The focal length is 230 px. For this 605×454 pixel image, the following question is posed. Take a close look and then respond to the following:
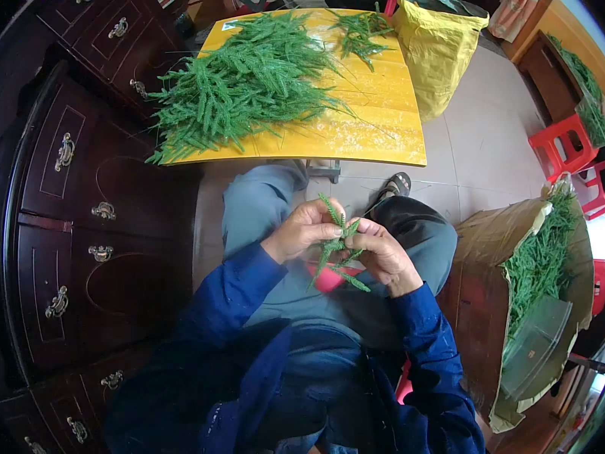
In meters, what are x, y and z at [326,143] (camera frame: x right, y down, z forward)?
(0.048, -0.166, 0.441)

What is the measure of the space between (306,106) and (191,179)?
785 millimetres

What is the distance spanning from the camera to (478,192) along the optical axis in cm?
94.1

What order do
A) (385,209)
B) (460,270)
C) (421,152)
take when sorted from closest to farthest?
1. (421,152)
2. (460,270)
3. (385,209)

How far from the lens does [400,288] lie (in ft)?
1.10

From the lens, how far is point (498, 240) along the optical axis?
0.46m

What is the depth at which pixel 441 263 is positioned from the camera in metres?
0.42

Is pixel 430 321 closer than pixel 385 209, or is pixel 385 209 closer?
pixel 430 321

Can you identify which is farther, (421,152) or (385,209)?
(385,209)

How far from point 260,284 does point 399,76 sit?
1.867 ft

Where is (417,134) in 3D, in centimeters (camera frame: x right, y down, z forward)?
(24.7, -19.8, 42.9)

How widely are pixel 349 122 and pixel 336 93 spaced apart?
0.08 meters

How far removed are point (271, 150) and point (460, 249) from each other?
62.3cm

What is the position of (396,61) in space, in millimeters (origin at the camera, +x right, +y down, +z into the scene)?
(247, -433, 460)

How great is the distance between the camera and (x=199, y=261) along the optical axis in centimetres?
99.8

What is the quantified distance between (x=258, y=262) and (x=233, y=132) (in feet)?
0.84

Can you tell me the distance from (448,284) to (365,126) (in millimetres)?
549

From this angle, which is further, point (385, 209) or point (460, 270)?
point (385, 209)

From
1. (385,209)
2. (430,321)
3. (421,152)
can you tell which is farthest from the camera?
(385,209)

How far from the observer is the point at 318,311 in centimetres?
49.8

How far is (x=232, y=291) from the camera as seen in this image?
350mm

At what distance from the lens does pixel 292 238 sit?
1.102 feet

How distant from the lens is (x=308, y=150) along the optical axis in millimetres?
442
